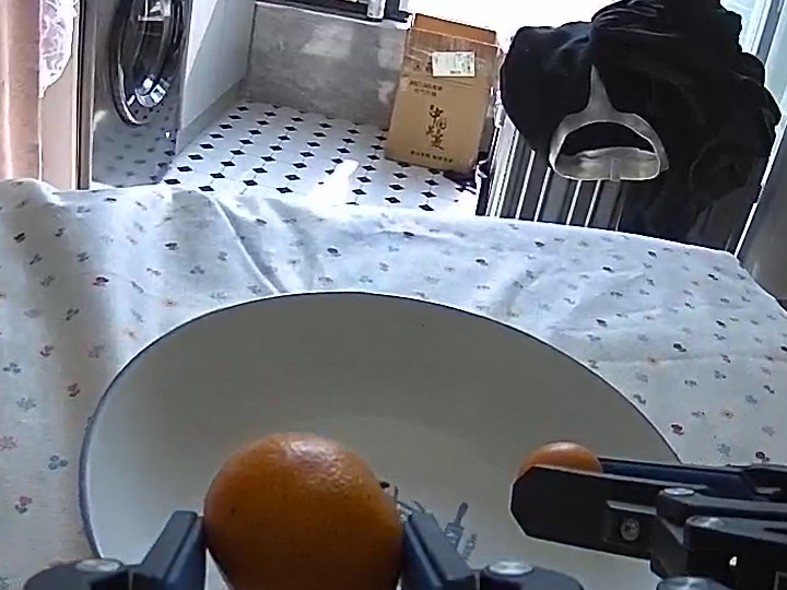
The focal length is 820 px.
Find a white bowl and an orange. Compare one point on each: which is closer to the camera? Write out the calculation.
White bowl: at (446, 396), depth ≈ 32.0 cm
Orange: at (301, 519), depth ≈ 13.7 cm
Depths: 13.7 < 32.0
Answer: orange
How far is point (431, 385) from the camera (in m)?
0.322
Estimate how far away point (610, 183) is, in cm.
121.8
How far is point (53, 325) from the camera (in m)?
0.349
